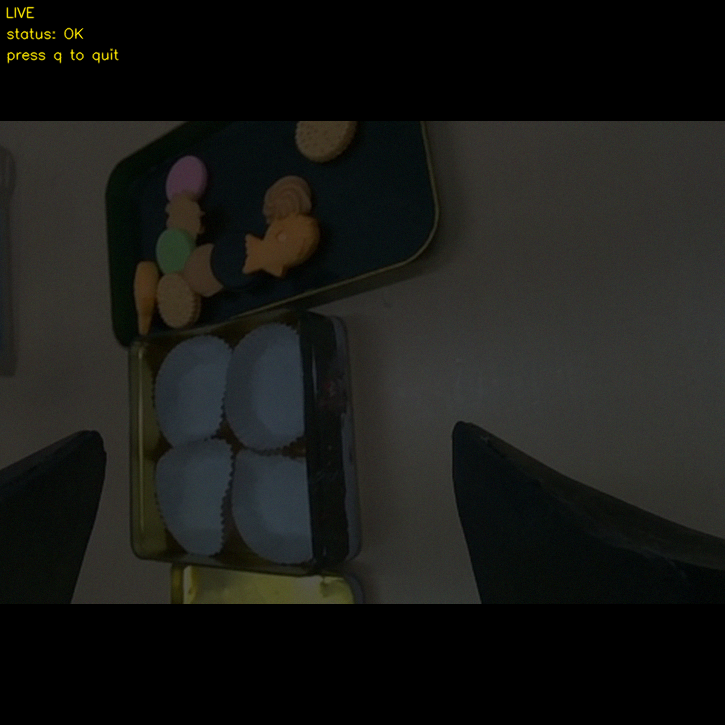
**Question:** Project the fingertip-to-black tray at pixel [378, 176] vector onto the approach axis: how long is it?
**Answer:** Approximately 28.3 centimeters.

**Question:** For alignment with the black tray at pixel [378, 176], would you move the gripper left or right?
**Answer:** Right.

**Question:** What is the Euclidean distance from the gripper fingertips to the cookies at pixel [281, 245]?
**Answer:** Approximately 29.9 centimeters.

